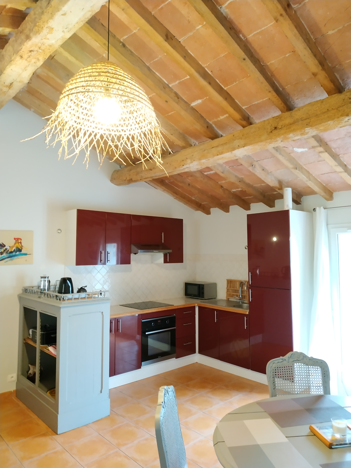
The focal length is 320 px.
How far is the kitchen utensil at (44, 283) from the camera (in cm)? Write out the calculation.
Edge pixels: (45, 275), (44, 290)
Real span ≈ 18.1 cm
Span in the image = sqrt((45 - 44)^2 + (290 - 275)^2) = 15 px
Depth = focal length * real span / span in the image = 320 * 18.1 / 15 = 386.1 cm
